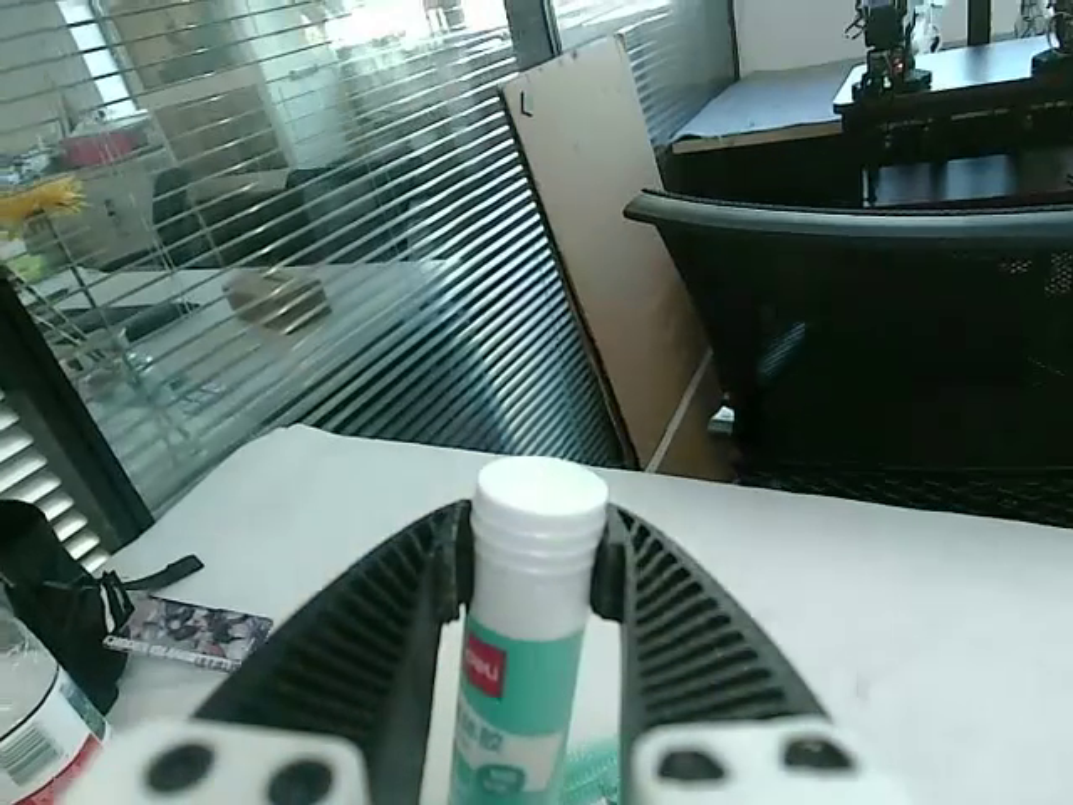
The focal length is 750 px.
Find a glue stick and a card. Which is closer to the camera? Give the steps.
Glue stick: at (528, 623), depth ≈ 13.2 cm
Card: at (186, 629), depth ≈ 53.8 cm
Compare the depths: 13.2 < 53.8
Answer: glue stick
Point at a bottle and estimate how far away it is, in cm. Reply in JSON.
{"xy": [37, 723], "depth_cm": 36.2}
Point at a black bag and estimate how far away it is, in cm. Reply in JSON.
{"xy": [51, 579], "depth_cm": 50.2}
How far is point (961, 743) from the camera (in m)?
0.369
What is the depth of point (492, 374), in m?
1.107
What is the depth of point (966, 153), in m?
1.016
